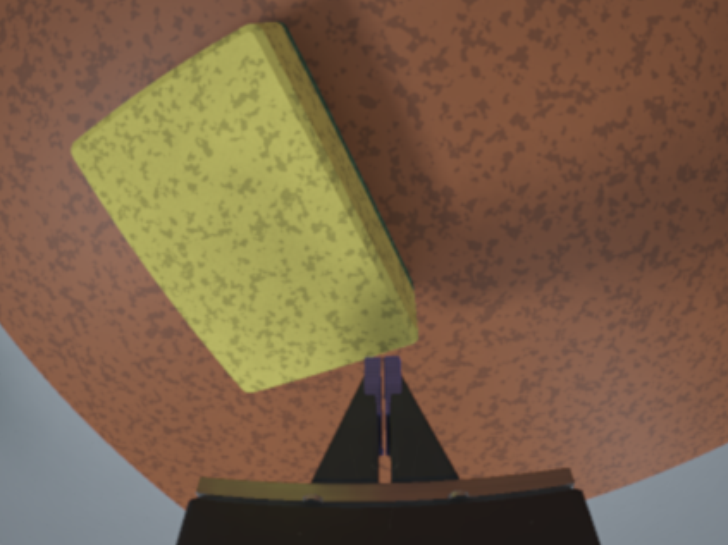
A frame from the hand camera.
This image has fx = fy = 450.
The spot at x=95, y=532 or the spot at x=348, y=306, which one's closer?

The spot at x=348, y=306 sits closer.

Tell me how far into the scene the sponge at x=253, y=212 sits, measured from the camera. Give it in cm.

Roughly 12.4 cm from the viewpoint.

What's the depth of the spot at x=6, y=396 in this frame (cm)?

Depth: 130.8 cm.

